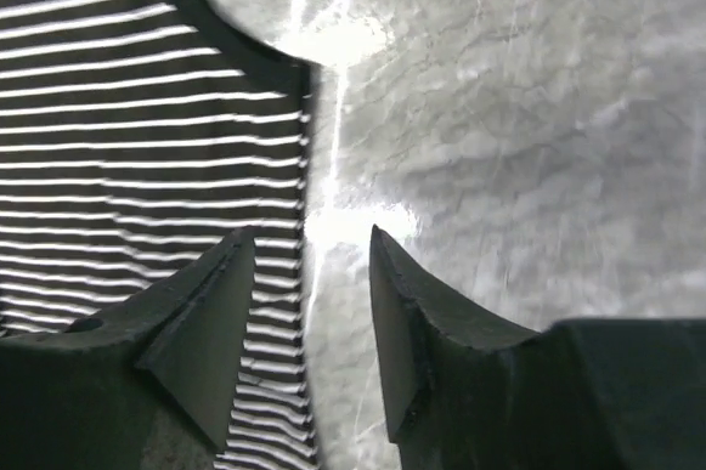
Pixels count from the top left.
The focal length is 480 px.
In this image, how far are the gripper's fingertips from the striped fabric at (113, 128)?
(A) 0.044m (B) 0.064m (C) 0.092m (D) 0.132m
D
